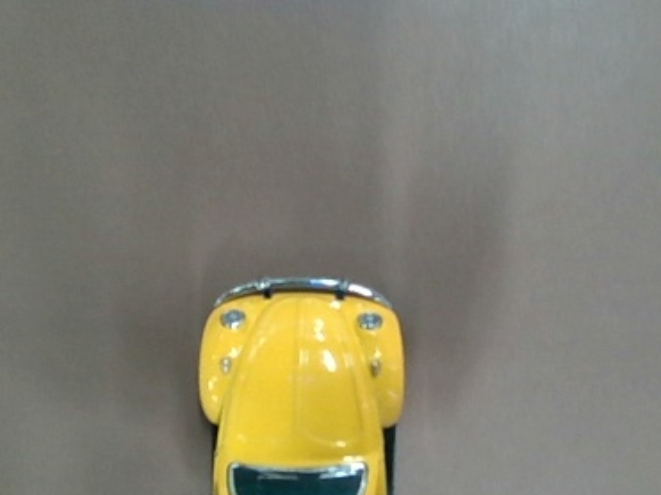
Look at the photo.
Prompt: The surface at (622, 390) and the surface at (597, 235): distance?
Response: Around 3.9 cm

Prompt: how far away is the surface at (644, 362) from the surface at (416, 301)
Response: Around 5.9 cm

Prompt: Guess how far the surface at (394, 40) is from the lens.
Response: Around 16.4 cm

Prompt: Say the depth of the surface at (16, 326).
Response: Around 17.3 cm

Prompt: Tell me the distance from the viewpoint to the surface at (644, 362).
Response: Around 16.7 cm

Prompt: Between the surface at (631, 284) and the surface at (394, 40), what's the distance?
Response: Around 8.2 cm

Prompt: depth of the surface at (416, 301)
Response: Around 16.8 cm

